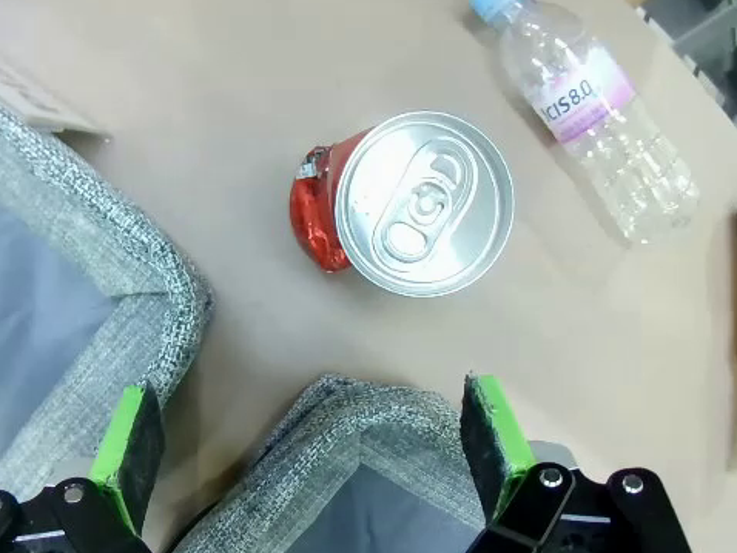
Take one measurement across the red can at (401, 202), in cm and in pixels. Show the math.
Real span ≈ 4.9 cm
Edge pixels: (372, 128), (438, 295)
Span in the image = sqrt((438 - 372)^2 + (295 - 128)^2) = 180 px
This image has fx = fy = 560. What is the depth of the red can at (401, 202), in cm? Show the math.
Depth = focal length * real span / span in the image = 560 * 4.9 / 180 = 15.2 cm
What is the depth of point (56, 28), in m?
0.258
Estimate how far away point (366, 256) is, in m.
0.149
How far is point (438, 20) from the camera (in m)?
0.293
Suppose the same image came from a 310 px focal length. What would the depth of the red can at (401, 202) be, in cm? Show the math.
Depth = focal length * real span / span in the image = 310 * 4.9 / 180 = 8.4 cm
